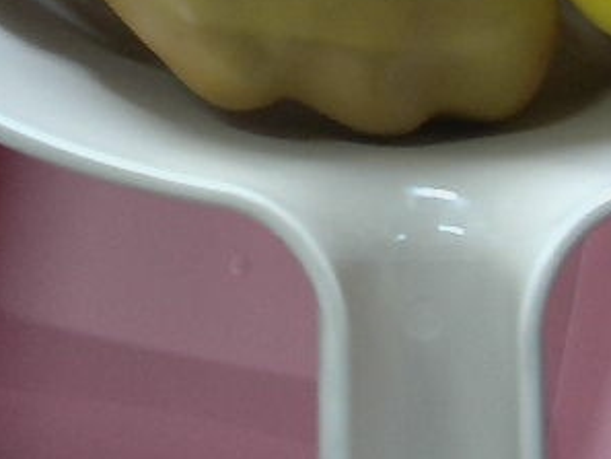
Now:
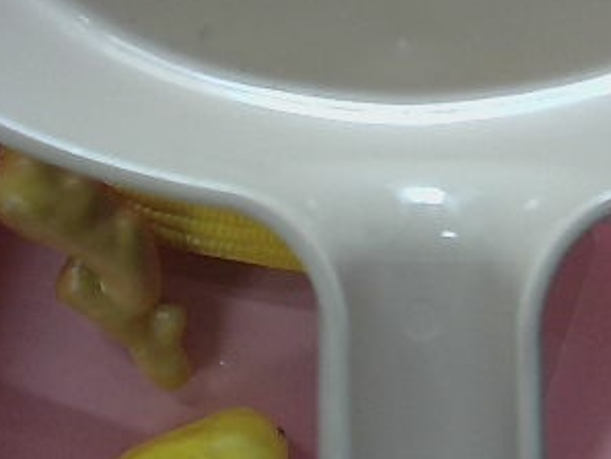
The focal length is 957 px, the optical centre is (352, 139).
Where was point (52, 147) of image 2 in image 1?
moved
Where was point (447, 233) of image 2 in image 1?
moved
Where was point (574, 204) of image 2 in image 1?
moved
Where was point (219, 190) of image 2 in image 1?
moved
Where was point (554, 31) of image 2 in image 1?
out of view
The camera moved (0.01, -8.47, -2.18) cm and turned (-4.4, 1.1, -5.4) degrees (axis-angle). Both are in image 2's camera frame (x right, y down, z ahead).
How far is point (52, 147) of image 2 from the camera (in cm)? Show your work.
In image 1: it moved, so can't triangulate
Depth by eye ≈ 13.8 cm
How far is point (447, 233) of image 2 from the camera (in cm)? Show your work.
In image 1: it moved, so can't triangulate
Depth by eye ≈ 13.0 cm
